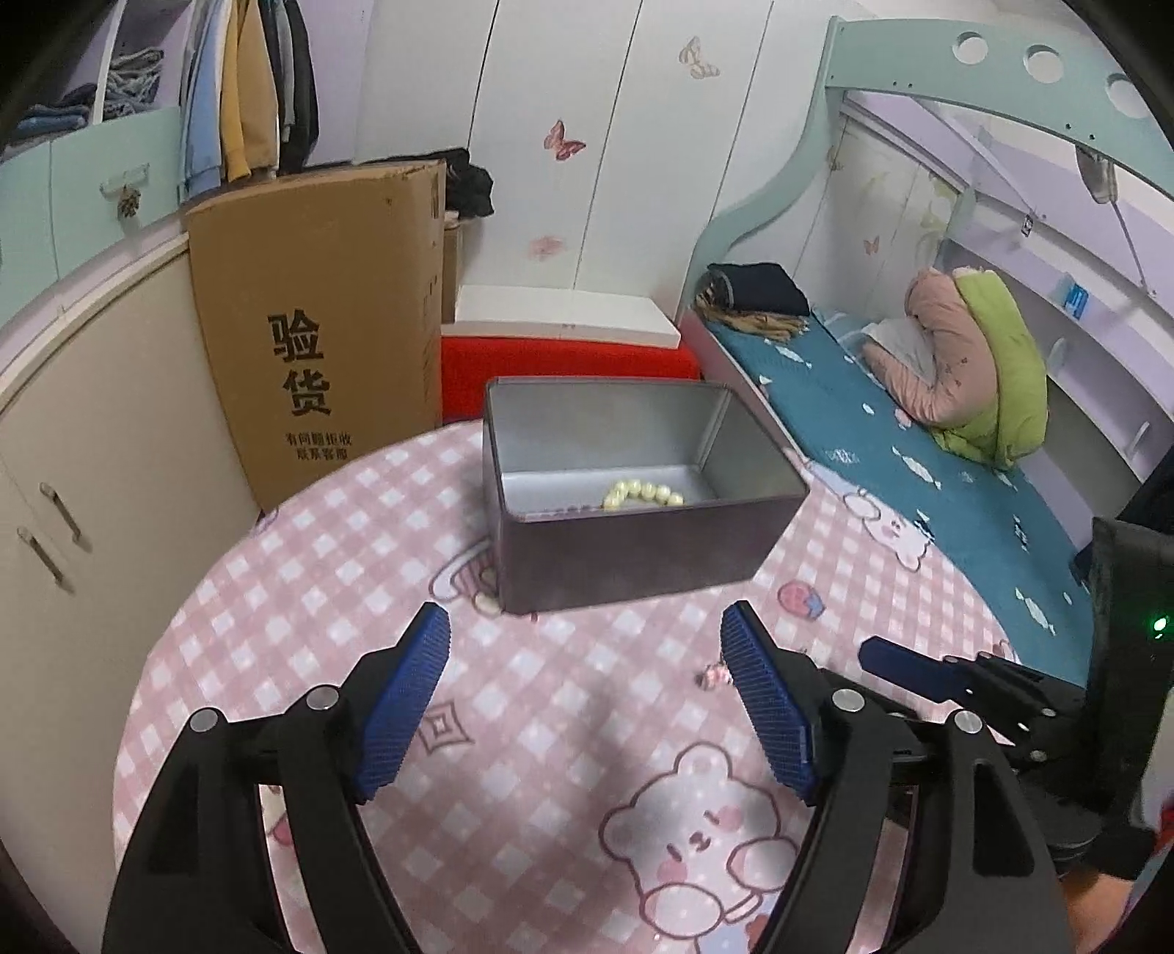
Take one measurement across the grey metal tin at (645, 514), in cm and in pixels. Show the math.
Physical size ≈ 11.8 cm
Edge pixels: (642, 378), (648, 597)
Apparent size = √((648 − 642)² + (597 − 378)²) = 219 px
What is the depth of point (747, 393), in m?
1.129
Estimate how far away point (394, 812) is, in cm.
13.1
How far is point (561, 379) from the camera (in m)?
0.232
